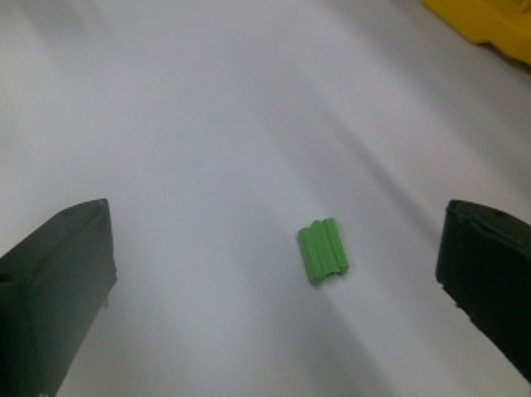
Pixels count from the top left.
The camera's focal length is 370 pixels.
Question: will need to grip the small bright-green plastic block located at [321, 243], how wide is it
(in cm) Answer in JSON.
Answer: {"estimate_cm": 1.8}

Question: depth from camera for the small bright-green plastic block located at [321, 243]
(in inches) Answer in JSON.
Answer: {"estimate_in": 6.6}

